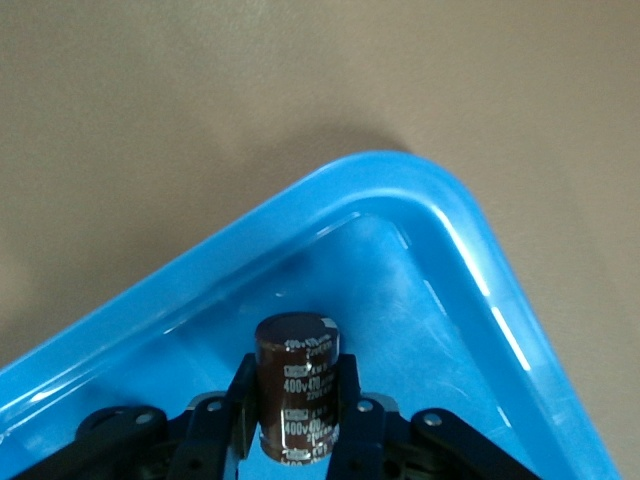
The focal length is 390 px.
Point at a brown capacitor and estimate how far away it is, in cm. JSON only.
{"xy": [298, 385], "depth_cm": 12.7}
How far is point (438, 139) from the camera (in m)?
0.145
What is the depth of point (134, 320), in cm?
12.6
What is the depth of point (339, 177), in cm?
11.5
